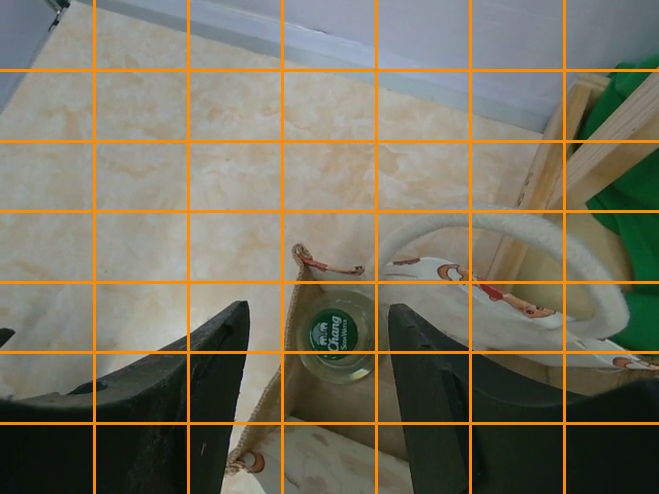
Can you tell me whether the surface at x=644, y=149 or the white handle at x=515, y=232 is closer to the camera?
The white handle at x=515, y=232
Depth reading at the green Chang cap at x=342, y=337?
8.3 inches
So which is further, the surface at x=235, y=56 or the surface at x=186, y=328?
The surface at x=235, y=56
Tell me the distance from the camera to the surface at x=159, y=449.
2.7 inches
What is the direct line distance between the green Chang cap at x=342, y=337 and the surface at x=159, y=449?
5.8 inches
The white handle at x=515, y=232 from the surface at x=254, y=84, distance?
15.5 inches
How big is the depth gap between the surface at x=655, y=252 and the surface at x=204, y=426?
9.5 inches
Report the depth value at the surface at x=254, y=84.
17.8 inches
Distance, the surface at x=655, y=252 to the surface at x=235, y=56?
18.3 inches
